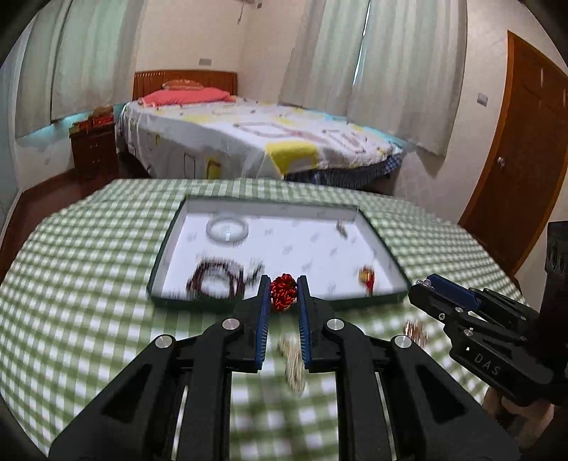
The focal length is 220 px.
Q: i need the depth for the spot at (277, 60)
A: About 1.899 meters from the camera.
Q: the depth at the bed at (256, 138)?
A: The depth is 0.610 meters.
Q: am i right that the spot at (418, 290) is further from camera than the spot at (396, 147)
Return a boolean.
A: False
Q: For the spot at (176, 193) and the shallow white tray at (167, 248), which is farther from the camera?
A: The spot at (176, 193) is more distant.
Q: Work out how far the bed at (256, 138) is from the shallow white tray at (167, 248).
A: Around 0.463 meters, point to point.
Q: How far from the camera would you say the spot at (342, 225) is?
A: Roughly 0.415 meters.
Q: Measure the straight-line distance from the spot at (409, 164) to the spot at (277, 60).
A: ~1.774 meters
